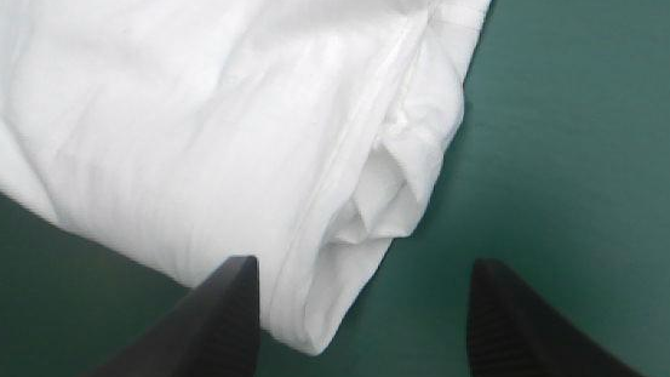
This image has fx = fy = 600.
Which way to the white T-shirt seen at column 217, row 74 from the tool tip, left or right?
=> left
What distance separates the white T-shirt from the camera?
=> about 25 cm
